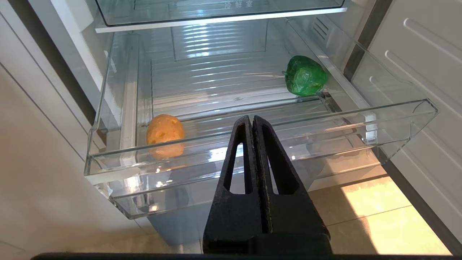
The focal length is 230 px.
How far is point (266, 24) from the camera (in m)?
0.603
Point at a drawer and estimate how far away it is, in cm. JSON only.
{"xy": [298, 126], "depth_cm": 29.4}
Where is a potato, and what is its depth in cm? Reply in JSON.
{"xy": [165, 130], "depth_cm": 36.2}
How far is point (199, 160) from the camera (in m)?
0.272
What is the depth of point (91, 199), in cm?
71.3
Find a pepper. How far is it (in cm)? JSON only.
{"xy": [305, 75], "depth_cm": 46.0}
